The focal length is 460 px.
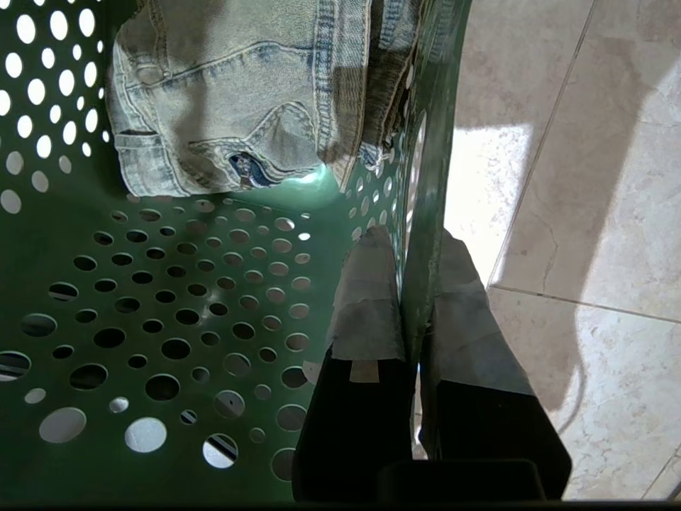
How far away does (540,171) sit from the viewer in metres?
0.455

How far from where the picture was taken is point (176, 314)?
0.239 metres

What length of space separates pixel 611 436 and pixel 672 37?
0.485 metres

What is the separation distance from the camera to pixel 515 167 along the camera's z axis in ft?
1.493

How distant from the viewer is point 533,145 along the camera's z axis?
0.445m

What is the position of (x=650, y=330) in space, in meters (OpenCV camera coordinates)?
(0.366, 0.088, 0.522)

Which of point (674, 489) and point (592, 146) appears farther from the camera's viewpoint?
point (674, 489)

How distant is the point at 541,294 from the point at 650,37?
0.885 ft

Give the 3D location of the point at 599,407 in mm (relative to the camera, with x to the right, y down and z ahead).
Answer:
(334, 196, 574)

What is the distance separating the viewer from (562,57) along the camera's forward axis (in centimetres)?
40.9

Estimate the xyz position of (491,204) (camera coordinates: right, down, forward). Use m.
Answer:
(0.157, -0.054, 0.473)

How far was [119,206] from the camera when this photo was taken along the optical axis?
28.9cm

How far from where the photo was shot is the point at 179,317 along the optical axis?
0.779ft

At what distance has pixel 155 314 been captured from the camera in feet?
0.771

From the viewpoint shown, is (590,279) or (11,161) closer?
(11,161)

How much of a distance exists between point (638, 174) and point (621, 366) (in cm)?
24.3

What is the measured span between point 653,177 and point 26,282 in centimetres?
52.4

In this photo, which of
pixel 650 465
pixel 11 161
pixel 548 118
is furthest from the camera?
pixel 650 465

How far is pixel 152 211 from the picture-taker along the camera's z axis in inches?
12.02

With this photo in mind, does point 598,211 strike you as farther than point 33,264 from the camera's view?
Yes

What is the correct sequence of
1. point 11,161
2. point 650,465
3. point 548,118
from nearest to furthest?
point 11,161 → point 548,118 → point 650,465

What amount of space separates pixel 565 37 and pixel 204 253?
1.193 feet

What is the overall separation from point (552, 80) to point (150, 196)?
36.2 cm
